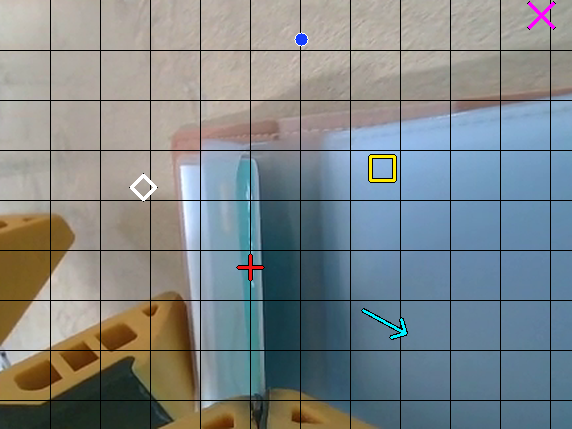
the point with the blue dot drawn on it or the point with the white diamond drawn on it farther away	the point with the white diamond drawn on it
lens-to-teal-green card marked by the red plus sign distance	11.8 centimeters
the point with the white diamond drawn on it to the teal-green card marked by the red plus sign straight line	8.9 centimeters
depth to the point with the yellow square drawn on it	9.5 centimeters
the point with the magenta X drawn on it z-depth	7.2 centimeters
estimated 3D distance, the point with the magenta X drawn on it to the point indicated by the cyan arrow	5.5 centimeters
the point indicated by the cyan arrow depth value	9.5 centimeters
